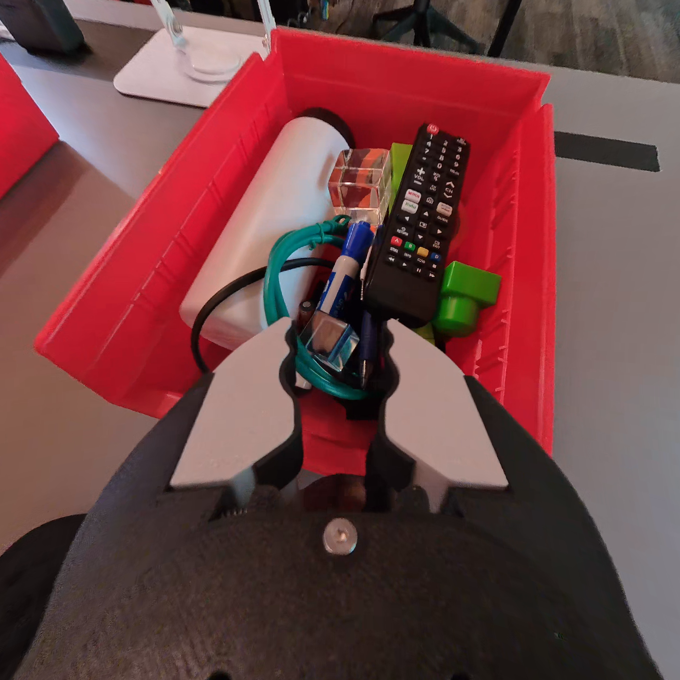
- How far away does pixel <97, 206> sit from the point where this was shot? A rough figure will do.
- roughly 29cm
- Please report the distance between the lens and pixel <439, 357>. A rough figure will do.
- roughly 10cm
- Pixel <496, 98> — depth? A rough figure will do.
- roughly 22cm
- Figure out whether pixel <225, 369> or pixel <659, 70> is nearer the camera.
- pixel <225, 369>
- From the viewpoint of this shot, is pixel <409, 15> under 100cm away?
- no
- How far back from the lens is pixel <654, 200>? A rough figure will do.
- roughly 30cm
